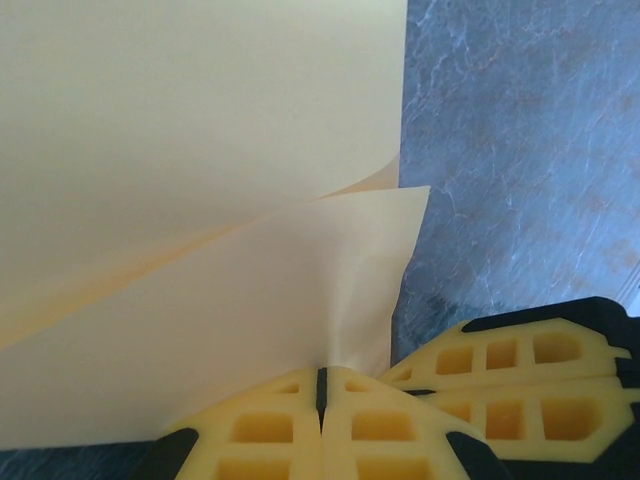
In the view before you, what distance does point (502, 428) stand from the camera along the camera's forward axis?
85 mm

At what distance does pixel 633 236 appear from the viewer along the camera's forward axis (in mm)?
387

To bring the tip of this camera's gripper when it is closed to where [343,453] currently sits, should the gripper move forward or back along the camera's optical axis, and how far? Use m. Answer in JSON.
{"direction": "back", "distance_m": 0.037}

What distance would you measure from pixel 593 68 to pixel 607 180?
4.18 inches

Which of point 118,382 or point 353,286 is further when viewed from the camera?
point 353,286

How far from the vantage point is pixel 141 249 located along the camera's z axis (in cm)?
5.6

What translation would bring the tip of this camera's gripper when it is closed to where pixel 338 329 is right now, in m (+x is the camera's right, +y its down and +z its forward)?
(0.004, -0.014, -0.002)

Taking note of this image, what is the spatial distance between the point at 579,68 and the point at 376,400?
0.154m

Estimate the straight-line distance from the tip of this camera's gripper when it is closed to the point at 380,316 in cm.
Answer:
2.4

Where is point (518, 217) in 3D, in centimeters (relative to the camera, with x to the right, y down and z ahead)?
(8.0, -0.9, 15.4)

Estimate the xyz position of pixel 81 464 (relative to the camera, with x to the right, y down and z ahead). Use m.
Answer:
(-0.036, 0.034, 0.060)

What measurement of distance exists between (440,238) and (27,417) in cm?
10.2

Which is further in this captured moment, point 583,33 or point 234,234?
point 583,33

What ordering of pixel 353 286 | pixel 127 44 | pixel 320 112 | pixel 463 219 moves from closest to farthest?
1. pixel 127 44
2. pixel 320 112
3. pixel 353 286
4. pixel 463 219

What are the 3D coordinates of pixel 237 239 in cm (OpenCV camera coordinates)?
(-1.3, 0.0, 6.6)

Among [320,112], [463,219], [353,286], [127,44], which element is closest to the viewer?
[127,44]

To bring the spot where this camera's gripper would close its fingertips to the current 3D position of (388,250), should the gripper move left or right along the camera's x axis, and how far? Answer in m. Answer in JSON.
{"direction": "right", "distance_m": 0.017}

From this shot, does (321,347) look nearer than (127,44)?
No

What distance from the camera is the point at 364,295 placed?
0.312 ft

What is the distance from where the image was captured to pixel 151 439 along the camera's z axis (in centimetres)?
6.5

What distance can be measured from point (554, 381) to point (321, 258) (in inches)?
2.28

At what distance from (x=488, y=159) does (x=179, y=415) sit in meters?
0.109

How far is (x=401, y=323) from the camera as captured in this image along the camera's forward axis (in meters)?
0.115

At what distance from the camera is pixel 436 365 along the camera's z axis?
10.8cm

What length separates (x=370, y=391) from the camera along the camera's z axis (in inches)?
3.01

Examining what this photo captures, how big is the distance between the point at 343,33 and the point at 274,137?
0.075 ft

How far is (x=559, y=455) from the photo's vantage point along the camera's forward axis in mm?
71
